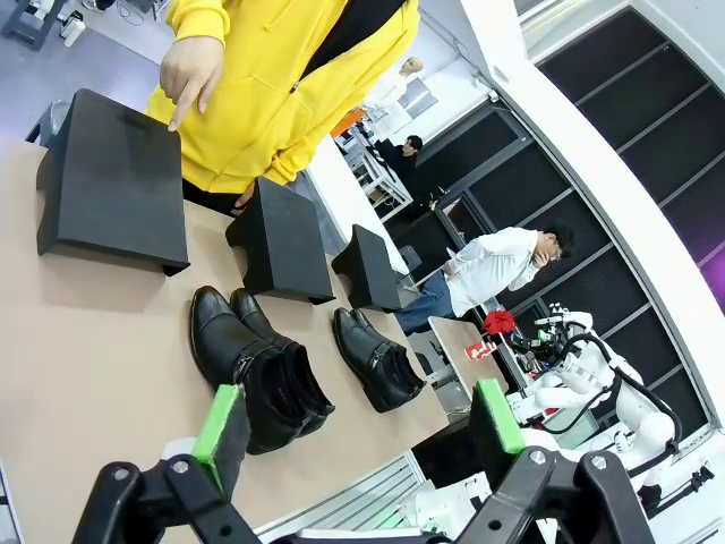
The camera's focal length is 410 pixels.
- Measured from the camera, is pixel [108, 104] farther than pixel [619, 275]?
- no
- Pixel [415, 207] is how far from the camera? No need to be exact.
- The depth is 5.2 m.
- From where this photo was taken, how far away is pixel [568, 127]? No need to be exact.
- It's roughly 4.1 m from the lens.
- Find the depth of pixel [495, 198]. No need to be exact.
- About 4.8 m.
